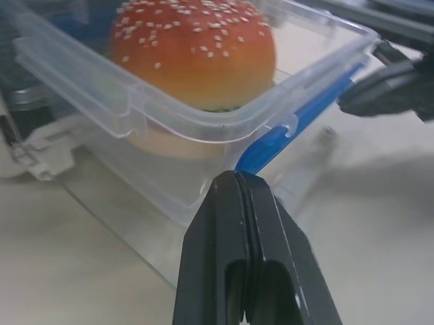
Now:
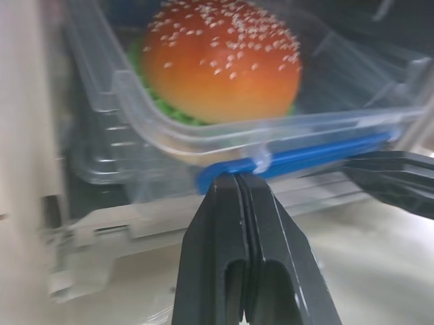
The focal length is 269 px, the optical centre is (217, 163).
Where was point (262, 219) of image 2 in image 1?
on the gripper
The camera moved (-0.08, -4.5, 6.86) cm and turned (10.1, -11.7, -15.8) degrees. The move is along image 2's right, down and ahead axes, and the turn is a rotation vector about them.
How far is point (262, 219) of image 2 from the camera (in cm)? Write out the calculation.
In image 1: it moves with the camera, so can't triangulate
Estimated depth ≈ 6.8 cm
